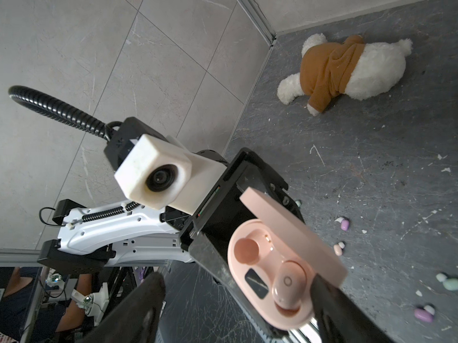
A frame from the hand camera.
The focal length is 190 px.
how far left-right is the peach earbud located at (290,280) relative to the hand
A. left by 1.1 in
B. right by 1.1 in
B.

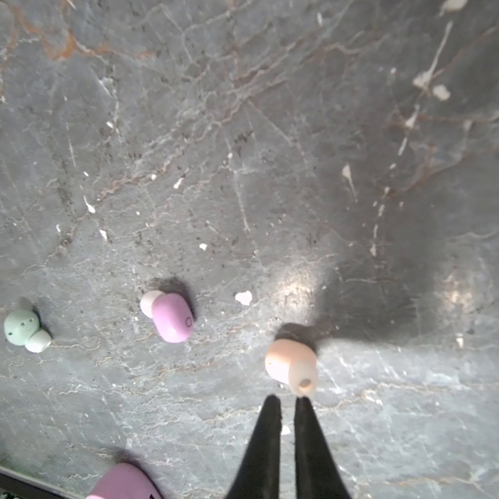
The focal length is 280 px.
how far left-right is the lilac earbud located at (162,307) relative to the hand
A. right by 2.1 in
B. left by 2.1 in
B.

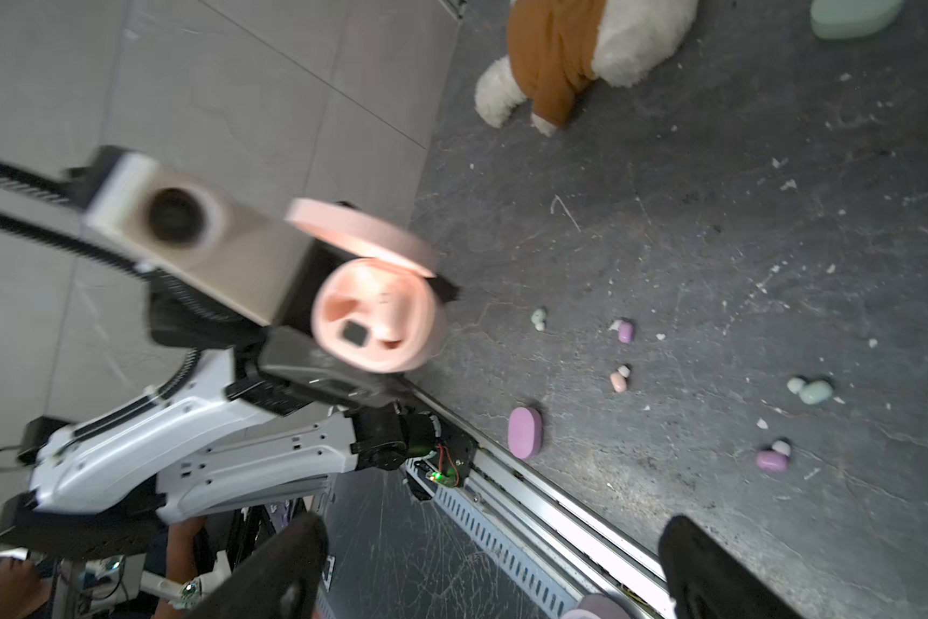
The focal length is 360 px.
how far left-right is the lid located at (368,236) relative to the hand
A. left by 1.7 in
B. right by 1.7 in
A.

